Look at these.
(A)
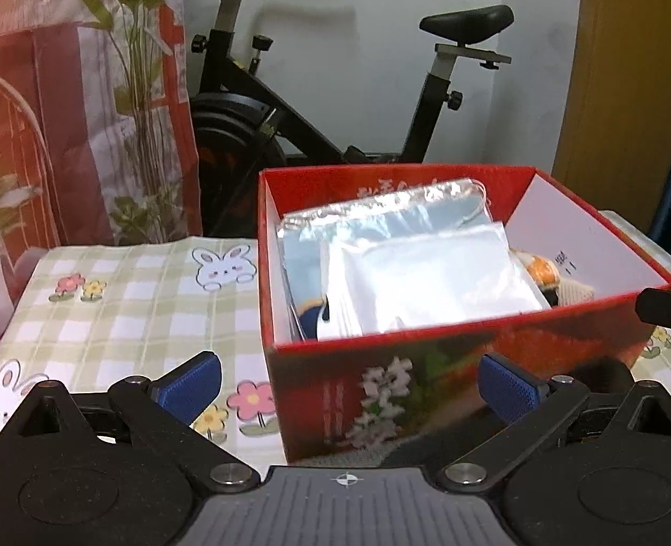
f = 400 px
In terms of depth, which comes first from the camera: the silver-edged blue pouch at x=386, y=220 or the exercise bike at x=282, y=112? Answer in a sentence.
Looking at the silver-edged blue pouch at x=386, y=220 and the exercise bike at x=282, y=112, what sits nearer the lens is the silver-edged blue pouch.

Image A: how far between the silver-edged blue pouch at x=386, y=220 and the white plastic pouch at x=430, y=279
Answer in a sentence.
In the real scene, the silver-edged blue pouch at x=386, y=220 and the white plastic pouch at x=430, y=279 are separated by 0.075 m, point to point.

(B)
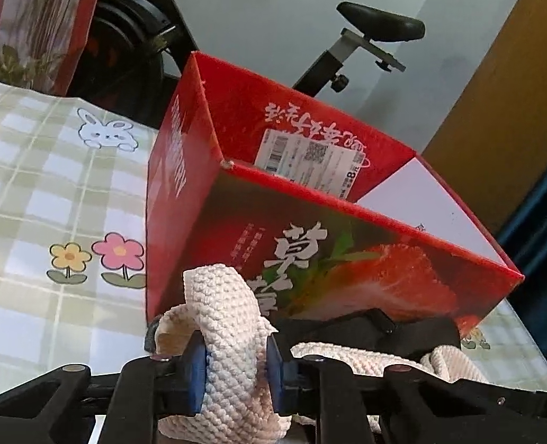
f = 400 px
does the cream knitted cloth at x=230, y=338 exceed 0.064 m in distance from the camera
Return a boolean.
true

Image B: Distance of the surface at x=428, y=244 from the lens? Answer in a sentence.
The camera sees the surface at x=428, y=244 at a depth of 0.250 m.

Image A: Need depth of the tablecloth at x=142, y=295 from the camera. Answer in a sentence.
The tablecloth at x=142, y=295 has a depth from the camera of 0.405 m.

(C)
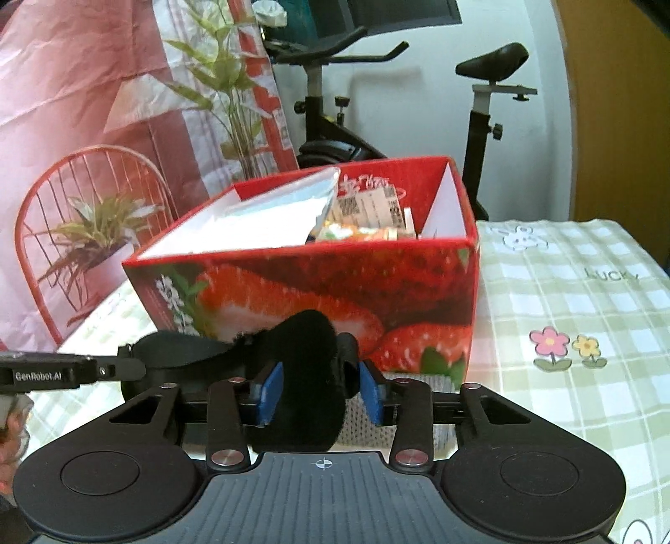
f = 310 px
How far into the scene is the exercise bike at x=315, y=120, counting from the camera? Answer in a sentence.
In this image, the depth of the exercise bike at x=315, y=120 is roughly 1.020 m.

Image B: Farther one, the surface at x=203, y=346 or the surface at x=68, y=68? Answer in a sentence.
As for the surface at x=203, y=346 and the surface at x=68, y=68, the farther away is the surface at x=68, y=68.

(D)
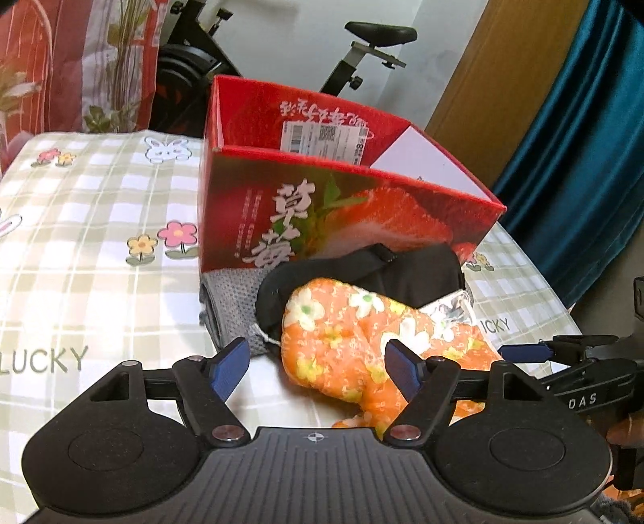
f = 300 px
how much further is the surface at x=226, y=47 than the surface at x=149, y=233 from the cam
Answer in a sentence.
The camera's distance to the surface at x=226, y=47 is greater than its distance to the surface at x=149, y=233 by 0.695 m.

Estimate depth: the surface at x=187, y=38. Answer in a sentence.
The camera sees the surface at x=187, y=38 at a depth of 0.718 m.

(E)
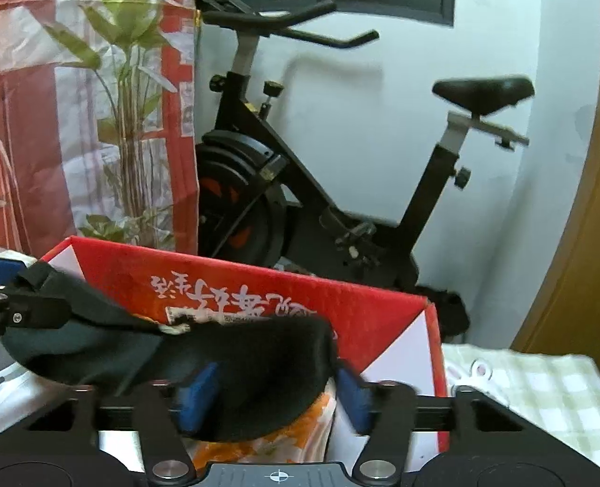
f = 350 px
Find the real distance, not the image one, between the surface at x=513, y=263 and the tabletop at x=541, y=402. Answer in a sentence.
The distance from the surface at x=513, y=263 to the tabletop at x=541, y=402 is 0.609 m.

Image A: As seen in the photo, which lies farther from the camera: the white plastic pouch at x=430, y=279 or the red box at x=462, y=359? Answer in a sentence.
For the white plastic pouch at x=430, y=279 versus the red box at x=462, y=359, the deeper object is the white plastic pouch.

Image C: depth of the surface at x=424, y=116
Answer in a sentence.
The surface at x=424, y=116 has a depth from the camera of 1.051 m.

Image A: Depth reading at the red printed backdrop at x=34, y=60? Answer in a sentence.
The camera is separated from the red printed backdrop at x=34, y=60 by 0.367 m.

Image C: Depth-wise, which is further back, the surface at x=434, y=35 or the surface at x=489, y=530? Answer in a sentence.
Looking at the surface at x=434, y=35 and the surface at x=489, y=530, the one further back is the surface at x=434, y=35.

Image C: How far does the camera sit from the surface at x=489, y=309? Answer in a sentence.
From where the picture was taken, the surface at x=489, y=309 is about 0.281 m away.

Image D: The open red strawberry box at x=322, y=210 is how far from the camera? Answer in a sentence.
The distance from the camera to the open red strawberry box at x=322, y=210 is 0.222 m.

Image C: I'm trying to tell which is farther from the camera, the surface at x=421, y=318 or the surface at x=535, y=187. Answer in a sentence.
Given the surface at x=421, y=318 and the surface at x=535, y=187, the farther one from the lens is the surface at x=535, y=187.

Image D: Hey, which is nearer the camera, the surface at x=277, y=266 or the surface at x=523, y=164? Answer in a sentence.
Between the surface at x=277, y=266 and the surface at x=523, y=164, the one that comes first in depth is the surface at x=277, y=266.

